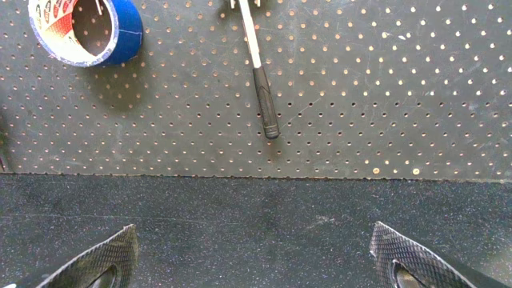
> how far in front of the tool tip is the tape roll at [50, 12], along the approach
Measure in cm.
22.5
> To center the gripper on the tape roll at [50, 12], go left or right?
left
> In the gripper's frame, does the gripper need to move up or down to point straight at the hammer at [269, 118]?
down
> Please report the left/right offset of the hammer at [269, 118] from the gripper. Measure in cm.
1.4 to the right
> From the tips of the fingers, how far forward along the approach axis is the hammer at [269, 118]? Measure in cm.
23.1
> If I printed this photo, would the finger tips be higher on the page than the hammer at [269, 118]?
no
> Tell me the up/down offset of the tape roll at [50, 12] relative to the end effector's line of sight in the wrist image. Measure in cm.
6.9 up
